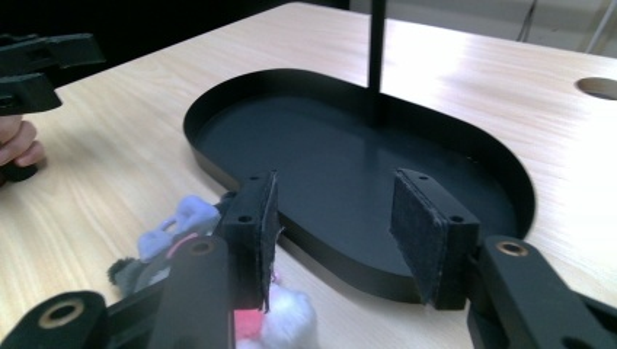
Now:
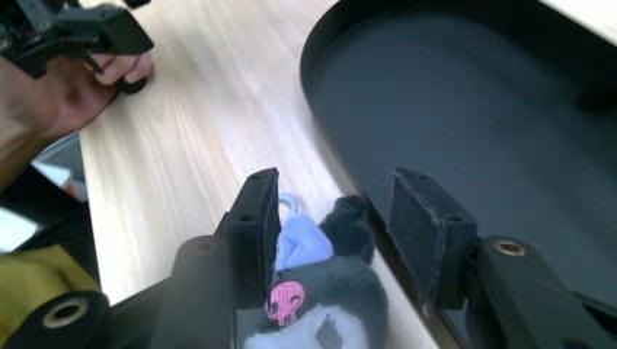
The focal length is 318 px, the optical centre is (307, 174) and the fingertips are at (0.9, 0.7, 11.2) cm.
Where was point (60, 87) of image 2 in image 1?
out of view
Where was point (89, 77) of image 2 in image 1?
out of view
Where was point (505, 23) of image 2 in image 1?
[320, 95]
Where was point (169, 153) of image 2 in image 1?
[64, 215]
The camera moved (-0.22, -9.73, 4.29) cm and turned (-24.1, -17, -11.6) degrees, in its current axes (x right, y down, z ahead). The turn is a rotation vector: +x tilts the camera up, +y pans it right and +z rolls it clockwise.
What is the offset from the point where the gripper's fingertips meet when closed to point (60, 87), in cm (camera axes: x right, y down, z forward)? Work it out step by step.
Match in image 1: out of view, so can't triangulate
Estimated depth: about 24.0 cm
Right of the camera: about -18.9 cm
Down from the camera: about -6.6 cm
From the fingertips = (right, down, depth) - fingertips = (-18.9, -6.6, 24.0) - (0.9, 0.7, 11.2) = (-19.8, -7.3, 12.8) cm
Would the fingertips close on that exact spot? no
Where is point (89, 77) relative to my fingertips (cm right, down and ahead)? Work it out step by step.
Match in image 1: out of view, so can't triangulate
Estimated depth: about 25.5 cm
Right of the camera: about -17.7 cm
Down from the camera: about -7.8 cm
From the fingertips = (right, down, depth) - fingertips = (-17.7, -7.8, 25.5) - (0.9, 0.7, 11.2) = (-18.6, -8.5, 14.3) cm
Would the fingertips close on that exact spot? no
